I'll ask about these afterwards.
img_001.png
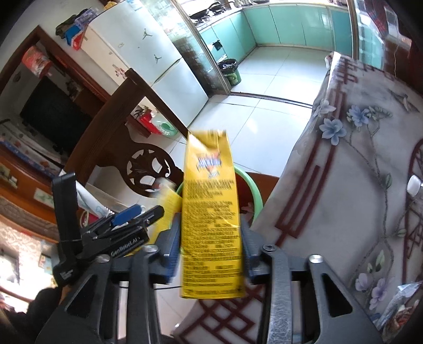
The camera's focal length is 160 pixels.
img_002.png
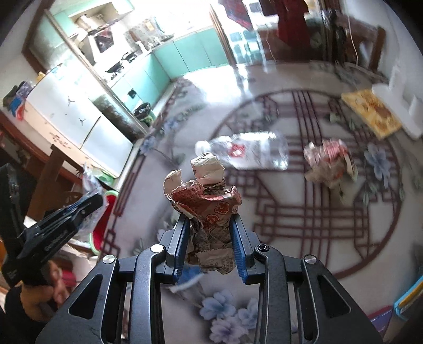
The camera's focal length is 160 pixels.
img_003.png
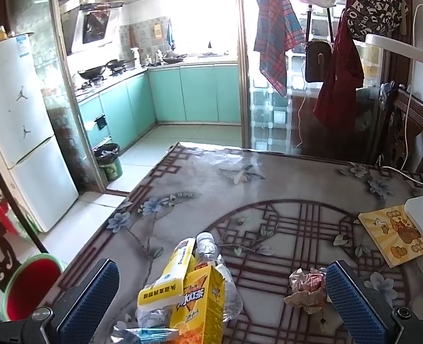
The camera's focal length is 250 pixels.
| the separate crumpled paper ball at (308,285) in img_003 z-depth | 310 mm. |
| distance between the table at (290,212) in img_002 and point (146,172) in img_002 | 334 mm. |
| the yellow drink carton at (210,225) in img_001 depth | 96 mm. |
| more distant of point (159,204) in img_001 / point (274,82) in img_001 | Point (274,82) in img_001. |
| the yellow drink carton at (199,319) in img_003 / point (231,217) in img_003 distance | 298 mm. |
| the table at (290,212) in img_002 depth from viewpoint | 220 mm. |
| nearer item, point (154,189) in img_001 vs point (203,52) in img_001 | Point (154,189) in img_001. |
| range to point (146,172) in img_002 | 387 mm. |
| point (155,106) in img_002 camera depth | 2262 mm. |
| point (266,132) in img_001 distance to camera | 1204 mm. |
